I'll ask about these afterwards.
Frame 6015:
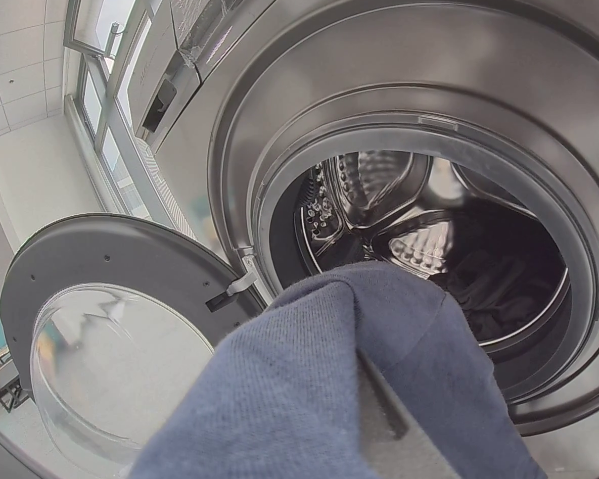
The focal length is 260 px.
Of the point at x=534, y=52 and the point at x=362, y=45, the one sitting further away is the point at x=362, y=45.
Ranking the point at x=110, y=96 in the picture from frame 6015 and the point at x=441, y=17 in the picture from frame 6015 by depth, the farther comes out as the point at x=110, y=96 in the picture from frame 6015.
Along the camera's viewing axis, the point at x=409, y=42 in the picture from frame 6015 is 4.3 in out.
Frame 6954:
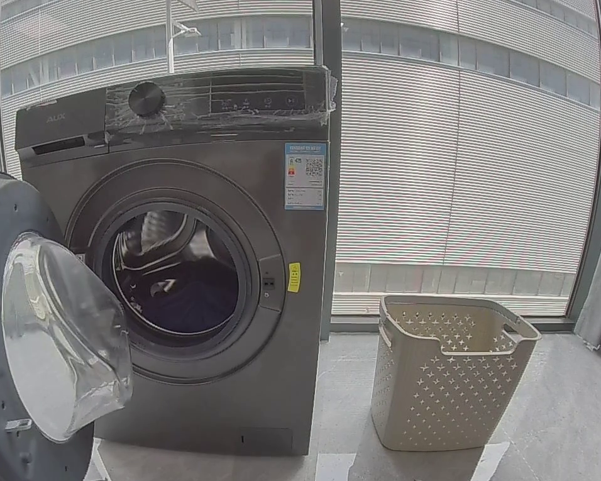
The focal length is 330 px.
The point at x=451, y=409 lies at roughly 27.5 in from the camera.
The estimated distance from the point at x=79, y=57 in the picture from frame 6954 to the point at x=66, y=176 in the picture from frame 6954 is 40.0 in.
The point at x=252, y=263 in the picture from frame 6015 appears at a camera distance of 13.6 in.
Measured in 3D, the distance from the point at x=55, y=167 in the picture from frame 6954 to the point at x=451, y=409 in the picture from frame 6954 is 39.8 in.
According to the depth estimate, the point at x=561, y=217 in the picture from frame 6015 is 4.2 in from the camera.
